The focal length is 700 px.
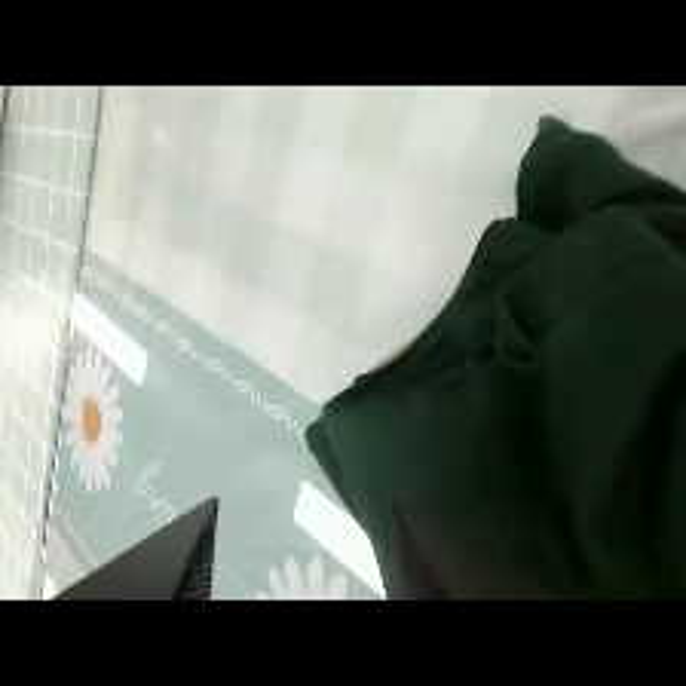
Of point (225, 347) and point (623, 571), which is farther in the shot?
point (225, 347)

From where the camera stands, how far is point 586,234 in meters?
0.238

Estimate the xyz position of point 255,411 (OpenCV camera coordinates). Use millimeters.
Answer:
(-25, 19, 423)

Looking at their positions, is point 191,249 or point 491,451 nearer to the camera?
point 491,451

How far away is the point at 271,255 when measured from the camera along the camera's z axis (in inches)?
16.00

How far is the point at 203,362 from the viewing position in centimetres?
47.2

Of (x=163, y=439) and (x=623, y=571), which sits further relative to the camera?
(x=163, y=439)

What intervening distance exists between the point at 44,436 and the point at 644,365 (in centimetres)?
63.8

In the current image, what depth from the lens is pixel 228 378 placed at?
447 mm

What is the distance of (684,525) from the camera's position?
0.733 feet

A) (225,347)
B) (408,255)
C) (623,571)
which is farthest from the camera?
(225,347)

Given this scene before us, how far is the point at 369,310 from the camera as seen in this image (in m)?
0.342

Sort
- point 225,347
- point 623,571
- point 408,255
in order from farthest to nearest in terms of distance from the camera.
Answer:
1. point 225,347
2. point 408,255
3. point 623,571

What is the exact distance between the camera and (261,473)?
0.419m

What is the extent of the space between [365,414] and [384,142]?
0.129m

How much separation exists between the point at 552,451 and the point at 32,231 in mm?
662

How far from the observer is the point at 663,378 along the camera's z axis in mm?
218

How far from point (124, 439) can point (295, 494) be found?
0.235 m

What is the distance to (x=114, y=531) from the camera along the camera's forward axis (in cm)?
59.6

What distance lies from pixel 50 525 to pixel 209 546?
58.1 cm

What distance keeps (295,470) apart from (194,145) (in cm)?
23.5

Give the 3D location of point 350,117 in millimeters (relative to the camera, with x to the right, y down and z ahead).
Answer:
(26, -131, 349)

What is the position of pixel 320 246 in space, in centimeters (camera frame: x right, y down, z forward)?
(1.2, -7.1, 37.0)
